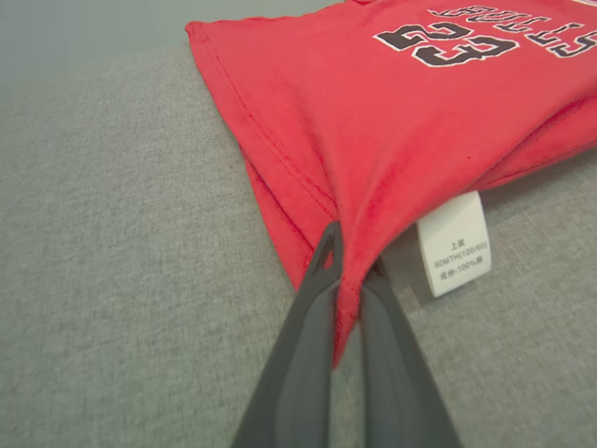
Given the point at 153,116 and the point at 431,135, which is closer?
the point at 431,135

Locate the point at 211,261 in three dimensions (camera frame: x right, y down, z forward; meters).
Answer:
(-0.035, 0.015, 0.131)

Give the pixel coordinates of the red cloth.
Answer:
(342, 112)

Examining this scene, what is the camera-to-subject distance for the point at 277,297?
4.70 inches

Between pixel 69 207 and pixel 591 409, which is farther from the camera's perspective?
pixel 69 207

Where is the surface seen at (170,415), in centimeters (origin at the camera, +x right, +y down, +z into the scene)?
(-4.1, 6.2, 10.4)

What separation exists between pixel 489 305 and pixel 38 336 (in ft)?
0.559

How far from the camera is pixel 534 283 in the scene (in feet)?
0.358

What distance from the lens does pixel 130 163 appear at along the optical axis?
170mm

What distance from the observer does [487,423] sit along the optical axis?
0.090 metres

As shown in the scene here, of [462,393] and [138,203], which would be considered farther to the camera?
[138,203]

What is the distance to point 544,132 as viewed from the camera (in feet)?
0.415

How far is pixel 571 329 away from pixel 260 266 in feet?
0.395

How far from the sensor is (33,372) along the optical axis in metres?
0.117

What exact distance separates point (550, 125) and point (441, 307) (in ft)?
0.340

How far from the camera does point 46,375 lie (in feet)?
0.378

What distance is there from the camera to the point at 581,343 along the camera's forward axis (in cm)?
9.7

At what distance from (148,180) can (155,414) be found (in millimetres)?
105
